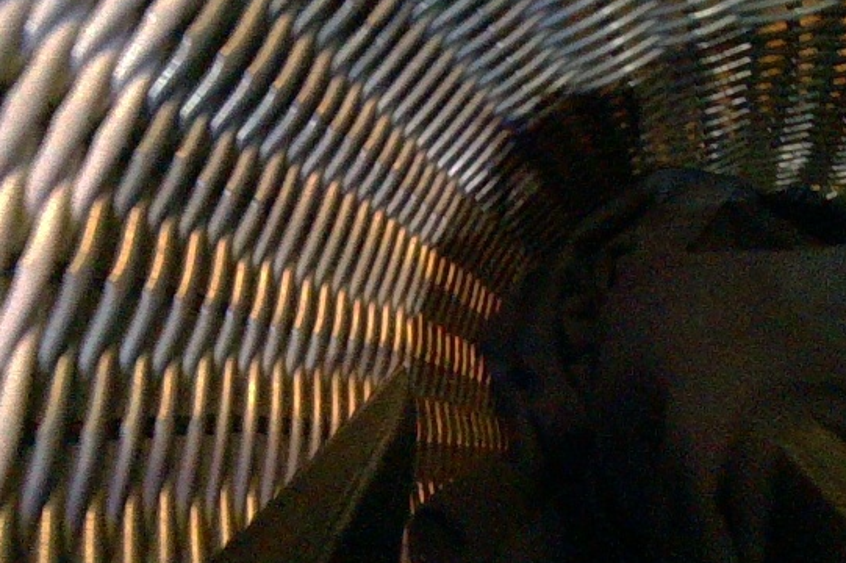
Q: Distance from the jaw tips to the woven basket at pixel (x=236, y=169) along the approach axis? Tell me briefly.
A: 64mm or so.
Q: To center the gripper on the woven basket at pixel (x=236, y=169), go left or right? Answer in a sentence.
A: The answer is left.
